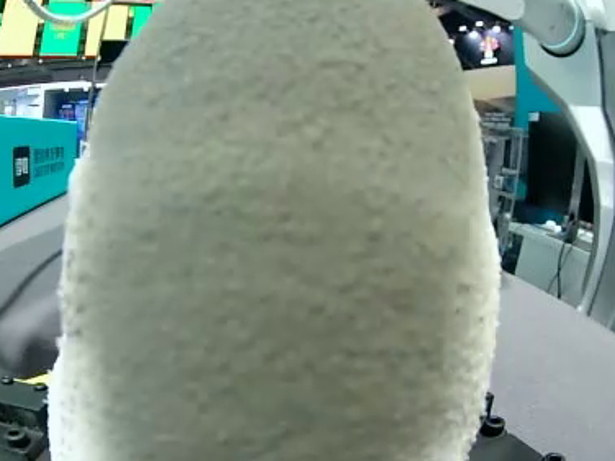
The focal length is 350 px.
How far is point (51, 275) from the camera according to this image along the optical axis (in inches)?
8.35

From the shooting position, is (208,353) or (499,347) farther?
(499,347)

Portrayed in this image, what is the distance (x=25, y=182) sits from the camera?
1.170ft

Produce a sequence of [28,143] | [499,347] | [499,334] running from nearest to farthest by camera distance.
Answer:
[499,347] < [499,334] < [28,143]

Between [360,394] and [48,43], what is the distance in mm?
5691

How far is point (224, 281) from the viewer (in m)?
0.051

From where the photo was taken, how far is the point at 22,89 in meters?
3.413

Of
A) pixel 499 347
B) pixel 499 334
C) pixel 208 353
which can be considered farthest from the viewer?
pixel 499 334

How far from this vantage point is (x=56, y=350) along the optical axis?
0.134m

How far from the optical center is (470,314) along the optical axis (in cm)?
6.0

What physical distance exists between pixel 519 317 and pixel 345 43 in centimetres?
28.6

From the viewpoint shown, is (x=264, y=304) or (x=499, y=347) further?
(x=499, y=347)

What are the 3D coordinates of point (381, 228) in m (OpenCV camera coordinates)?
(0.013, 0.000, 0.058)

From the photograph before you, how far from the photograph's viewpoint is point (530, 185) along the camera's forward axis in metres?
1.296

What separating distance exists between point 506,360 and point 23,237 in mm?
447

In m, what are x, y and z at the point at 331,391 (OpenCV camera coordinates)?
(0.005, 0.025, 0.051)

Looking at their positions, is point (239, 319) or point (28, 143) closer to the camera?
point (239, 319)

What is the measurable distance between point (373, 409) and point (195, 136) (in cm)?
5.5

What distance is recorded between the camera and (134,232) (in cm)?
5.1

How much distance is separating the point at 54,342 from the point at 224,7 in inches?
6.90

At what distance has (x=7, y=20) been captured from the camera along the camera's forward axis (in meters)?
2.888

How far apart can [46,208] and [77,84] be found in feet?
15.944

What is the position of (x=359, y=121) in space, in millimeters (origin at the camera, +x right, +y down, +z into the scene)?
(10, -20, 61)
